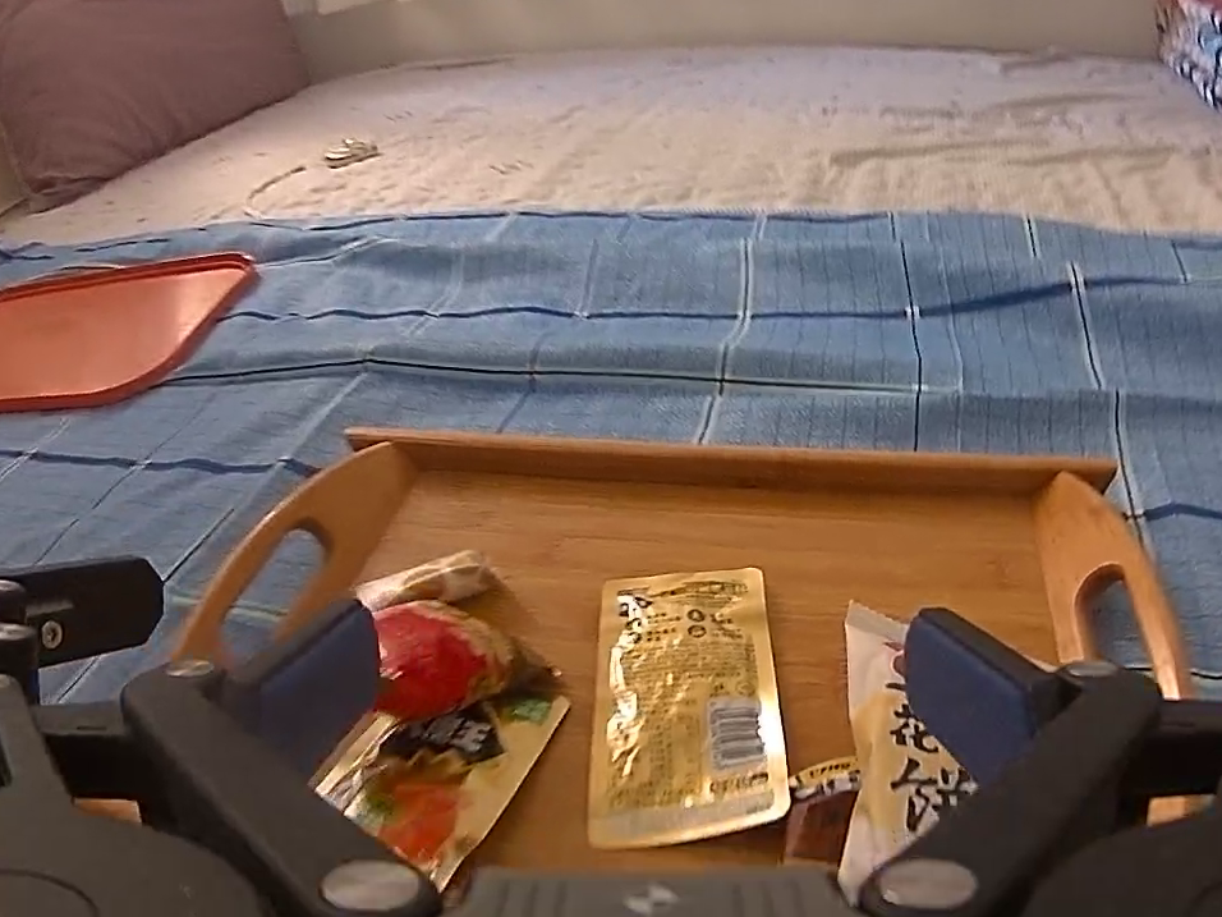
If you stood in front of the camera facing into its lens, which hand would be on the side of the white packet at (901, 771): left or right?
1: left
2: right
1: left
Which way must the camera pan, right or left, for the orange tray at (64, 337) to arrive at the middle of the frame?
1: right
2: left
2: left
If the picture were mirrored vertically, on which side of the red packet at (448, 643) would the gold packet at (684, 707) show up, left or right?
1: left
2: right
2: right
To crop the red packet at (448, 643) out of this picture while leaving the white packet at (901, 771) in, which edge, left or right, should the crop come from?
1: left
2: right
1: left
